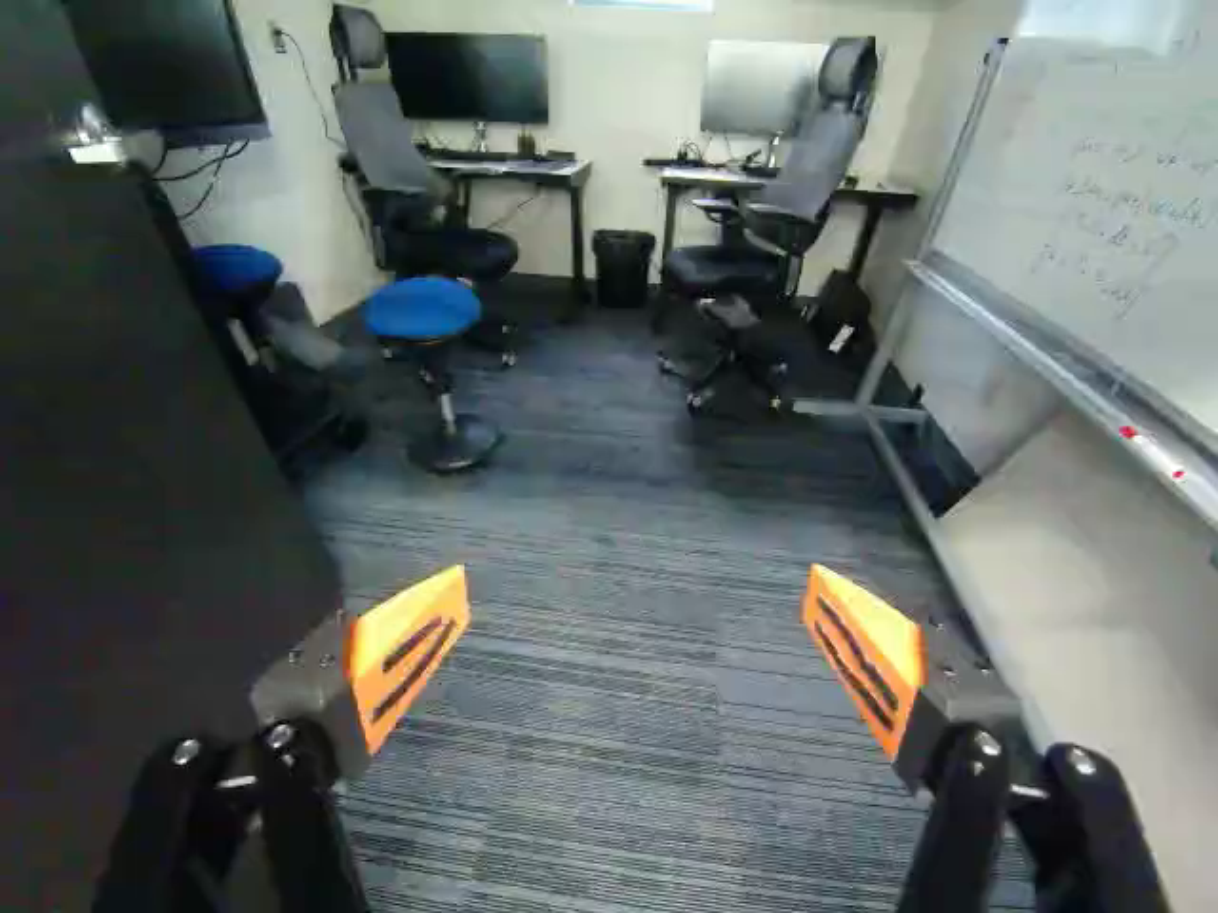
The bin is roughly 0.319m across.
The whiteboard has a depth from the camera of 0.814m.
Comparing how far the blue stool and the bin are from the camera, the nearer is the blue stool.
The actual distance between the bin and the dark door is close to 2.651m.
